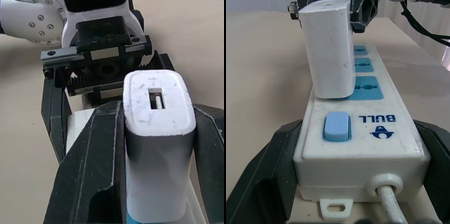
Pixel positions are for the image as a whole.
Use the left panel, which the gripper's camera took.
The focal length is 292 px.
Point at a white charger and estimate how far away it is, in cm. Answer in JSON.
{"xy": [156, 128], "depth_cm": 8.8}
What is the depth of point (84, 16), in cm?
19.5
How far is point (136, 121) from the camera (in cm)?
9.0
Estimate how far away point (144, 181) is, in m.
0.10
